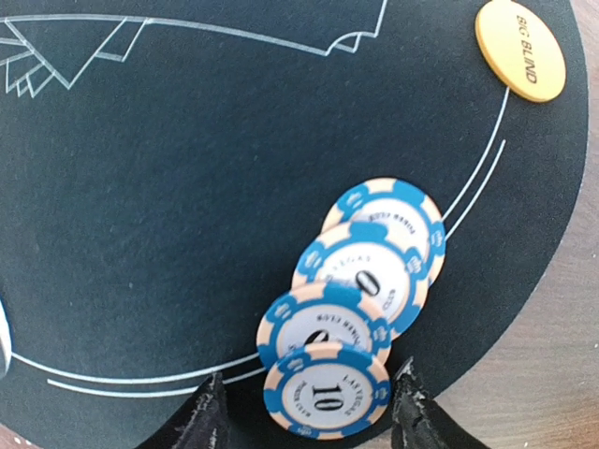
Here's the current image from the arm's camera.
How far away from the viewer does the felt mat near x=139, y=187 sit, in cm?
I'd say 9.2 cm.
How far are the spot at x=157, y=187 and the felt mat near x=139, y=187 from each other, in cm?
roughly 0.7 cm
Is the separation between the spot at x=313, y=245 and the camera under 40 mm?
no
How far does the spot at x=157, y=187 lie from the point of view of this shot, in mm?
93 mm.
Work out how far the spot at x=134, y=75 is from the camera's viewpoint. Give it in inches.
Estimated at 3.6 in.
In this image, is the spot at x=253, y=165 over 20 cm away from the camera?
no
